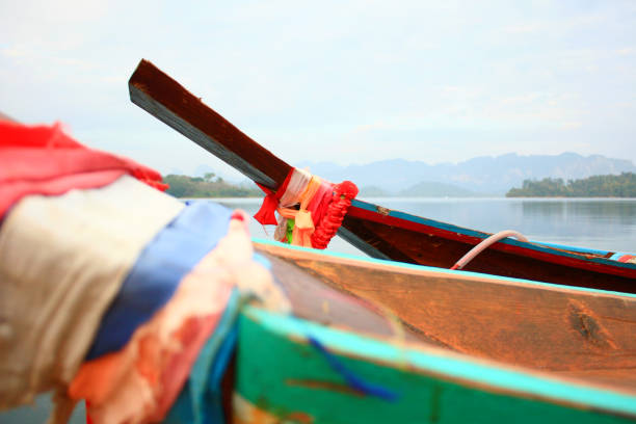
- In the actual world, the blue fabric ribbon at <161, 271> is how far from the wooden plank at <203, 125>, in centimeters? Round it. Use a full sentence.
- A string stretched from the blue fabric ribbon at <161, 271> to the wooden plank at <203, 125> would measure 99 cm.
